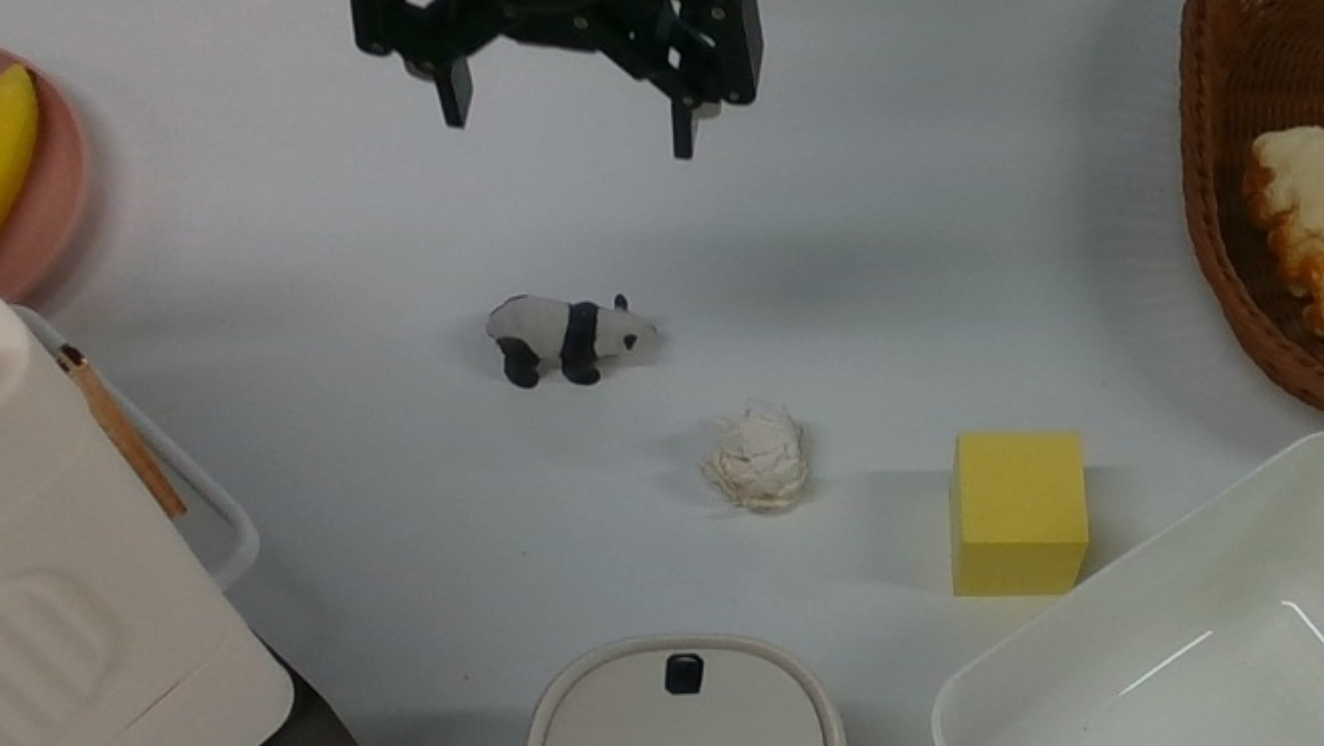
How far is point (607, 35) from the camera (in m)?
0.653
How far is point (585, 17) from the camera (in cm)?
64.5
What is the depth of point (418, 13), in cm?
69.0
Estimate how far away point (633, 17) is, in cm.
65.4
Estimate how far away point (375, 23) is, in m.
0.672
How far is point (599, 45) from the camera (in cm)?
66.1
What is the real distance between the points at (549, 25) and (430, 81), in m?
0.073
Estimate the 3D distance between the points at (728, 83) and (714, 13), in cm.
4.2
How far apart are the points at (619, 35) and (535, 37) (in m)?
0.037
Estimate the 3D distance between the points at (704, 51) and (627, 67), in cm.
3.6
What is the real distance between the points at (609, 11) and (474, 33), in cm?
5.3
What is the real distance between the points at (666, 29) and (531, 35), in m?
0.050
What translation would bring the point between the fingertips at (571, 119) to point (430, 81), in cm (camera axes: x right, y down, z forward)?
-5.2, -0.9, -2.5
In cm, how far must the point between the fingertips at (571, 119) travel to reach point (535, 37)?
6.7
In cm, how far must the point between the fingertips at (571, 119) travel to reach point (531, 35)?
6.8
